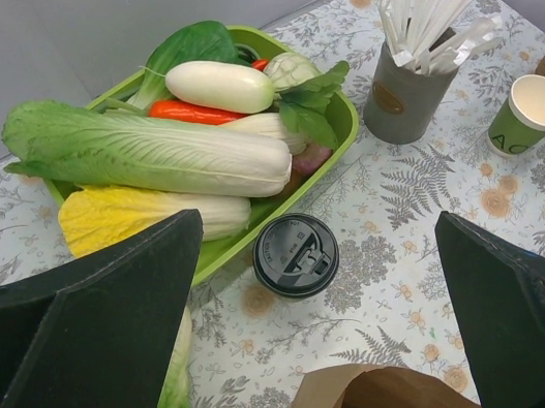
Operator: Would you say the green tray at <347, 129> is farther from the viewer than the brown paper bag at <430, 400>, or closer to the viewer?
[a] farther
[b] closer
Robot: [a]
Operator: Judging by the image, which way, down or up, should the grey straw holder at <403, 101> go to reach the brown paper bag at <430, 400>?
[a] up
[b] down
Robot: [b]
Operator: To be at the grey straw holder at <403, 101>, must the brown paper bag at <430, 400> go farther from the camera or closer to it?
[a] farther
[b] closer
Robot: [a]
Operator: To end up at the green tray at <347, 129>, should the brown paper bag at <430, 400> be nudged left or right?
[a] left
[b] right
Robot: [a]
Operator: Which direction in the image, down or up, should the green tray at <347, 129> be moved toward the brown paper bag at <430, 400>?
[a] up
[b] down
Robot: [b]
